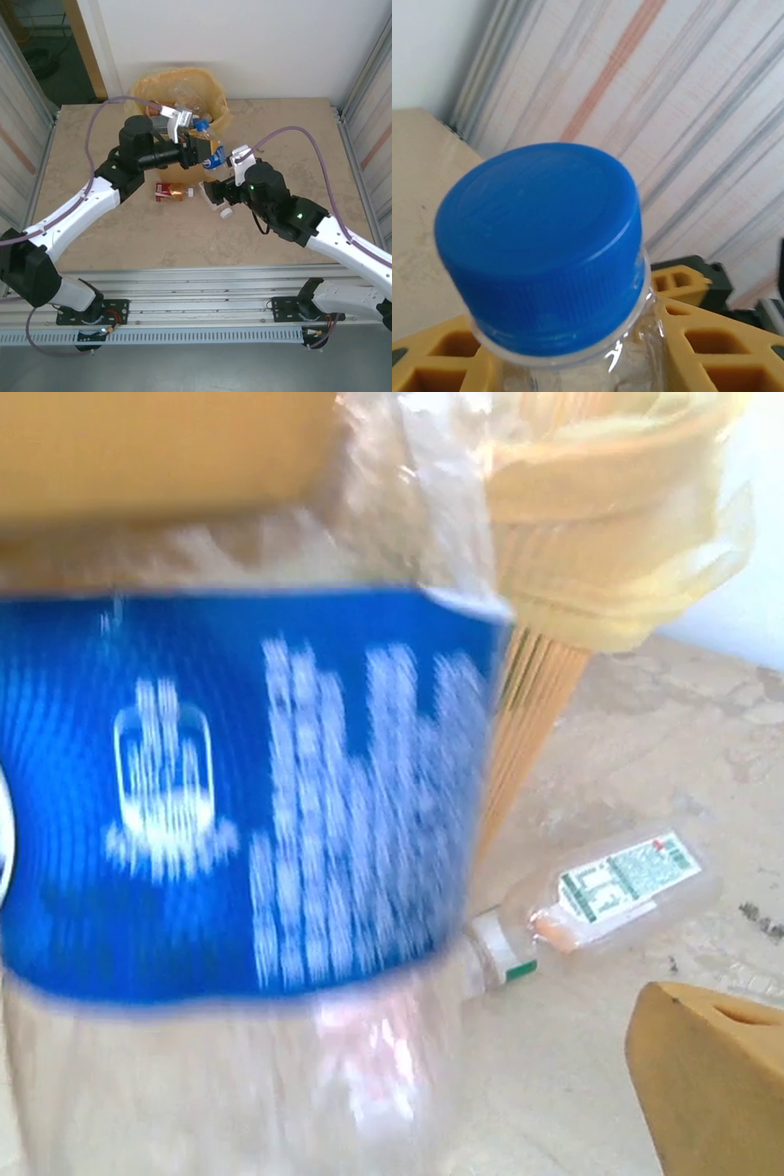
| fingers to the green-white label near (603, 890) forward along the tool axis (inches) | 8.6 |
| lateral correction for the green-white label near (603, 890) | right |
